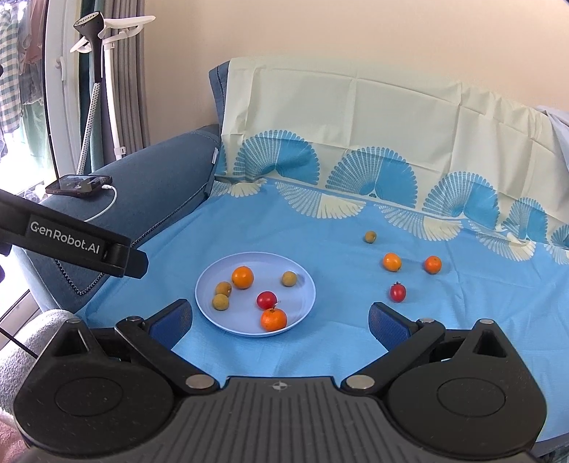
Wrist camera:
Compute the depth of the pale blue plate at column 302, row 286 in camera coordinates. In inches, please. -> 18.4
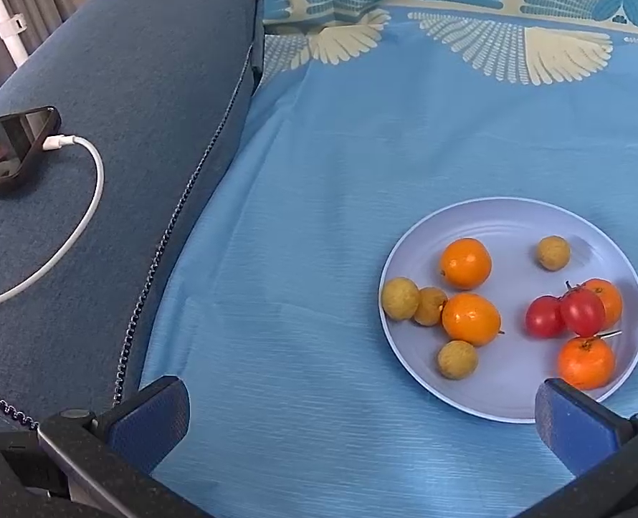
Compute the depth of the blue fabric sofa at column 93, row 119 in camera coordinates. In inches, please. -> 14.5
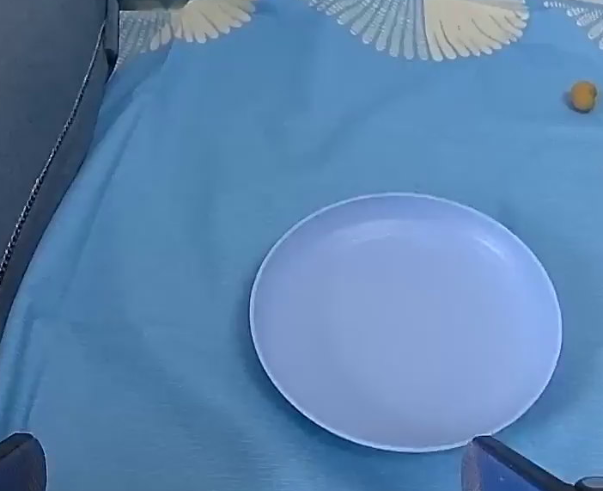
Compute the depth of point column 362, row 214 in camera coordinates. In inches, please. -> 17.9
